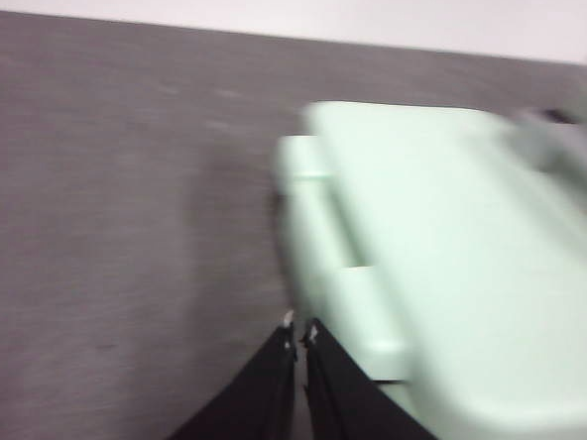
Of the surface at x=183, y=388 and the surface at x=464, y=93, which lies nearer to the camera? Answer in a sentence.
The surface at x=183, y=388 is nearer the lens.

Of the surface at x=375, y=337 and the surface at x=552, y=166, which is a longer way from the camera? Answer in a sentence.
The surface at x=552, y=166 is further away.

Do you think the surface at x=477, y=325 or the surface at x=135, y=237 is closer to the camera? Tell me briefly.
The surface at x=477, y=325, I think.

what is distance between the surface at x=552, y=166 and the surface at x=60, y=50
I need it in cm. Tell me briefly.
Looks like 53.3 cm.

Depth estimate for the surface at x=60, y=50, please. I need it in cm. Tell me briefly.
54.0 cm.

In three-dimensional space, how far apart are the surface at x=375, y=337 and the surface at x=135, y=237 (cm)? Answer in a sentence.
It's about 20.4 cm.

